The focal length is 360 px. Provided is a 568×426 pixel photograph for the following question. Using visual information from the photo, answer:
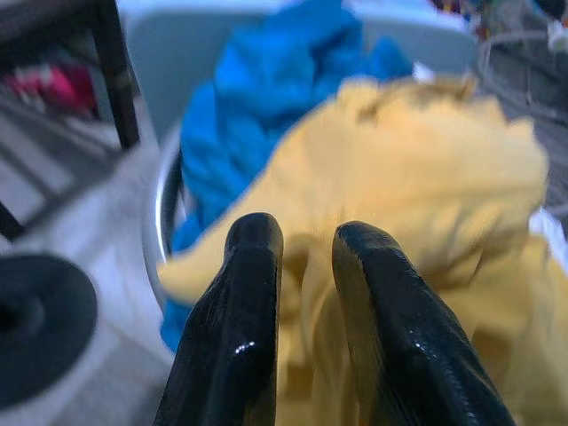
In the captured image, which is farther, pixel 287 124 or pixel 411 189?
pixel 287 124

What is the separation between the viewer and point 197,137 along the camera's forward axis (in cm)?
24.9

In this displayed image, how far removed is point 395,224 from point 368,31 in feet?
0.903

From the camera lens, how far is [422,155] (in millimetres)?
167

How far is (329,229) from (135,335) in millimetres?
755

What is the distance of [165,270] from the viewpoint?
16.8 cm

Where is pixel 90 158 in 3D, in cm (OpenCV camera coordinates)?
(-51.7, -14.4, 93.6)

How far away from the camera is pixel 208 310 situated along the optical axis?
0.064m

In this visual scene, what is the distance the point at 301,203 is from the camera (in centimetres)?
16.7

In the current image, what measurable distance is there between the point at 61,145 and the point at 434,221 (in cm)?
104.4

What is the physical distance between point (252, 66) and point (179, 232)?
0.444 feet

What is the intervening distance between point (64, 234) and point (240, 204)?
32.69 inches

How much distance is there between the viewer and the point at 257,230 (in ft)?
0.292

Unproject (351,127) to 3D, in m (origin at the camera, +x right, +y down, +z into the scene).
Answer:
(0.035, -0.047, 0.195)

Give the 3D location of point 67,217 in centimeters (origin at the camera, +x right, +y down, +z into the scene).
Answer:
(-52.8, 1.1, 85.9)

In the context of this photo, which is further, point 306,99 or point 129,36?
point 129,36

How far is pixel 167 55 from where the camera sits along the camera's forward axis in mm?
314

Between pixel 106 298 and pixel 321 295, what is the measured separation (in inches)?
31.84

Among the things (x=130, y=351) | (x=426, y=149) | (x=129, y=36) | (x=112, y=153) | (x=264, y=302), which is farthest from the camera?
(x=112, y=153)

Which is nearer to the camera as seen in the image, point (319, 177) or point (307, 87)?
point (319, 177)

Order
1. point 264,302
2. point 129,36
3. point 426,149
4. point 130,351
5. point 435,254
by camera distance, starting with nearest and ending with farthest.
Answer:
point 264,302 < point 435,254 < point 426,149 < point 129,36 < point 130,351

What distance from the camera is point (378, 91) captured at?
0.727ft

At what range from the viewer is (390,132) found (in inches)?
7.37
